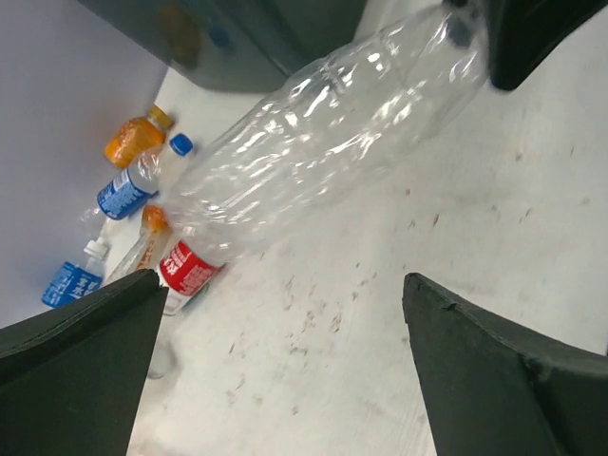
From the camera's viewpoint, the farther of the spot at pixel (463, 279) and the spot at pixel (32, 285) is the spot at pixel (32, 285).
From the spot at pixel (15, 42) to the spot at pixel (463, 279) it is 63.3 centimetres.
The depth at the spot at pixel (243, 26) is 41.9 centimetres.
Along the optical axis, the spot at pixel (15, 42) is offset behind the spot at pixel (379, 275) by 11.4 centimetres.
Measured from the camera, the spot at pixel (492, 105) is 42.2 centimetres away.
The distance between the lens and the spot at pixel (147, 148) is 60.6 centimetres.
The spot at pixel (32, 285) and the spot at pixel (492, 105) sit about 67.2 centimetres from each other.
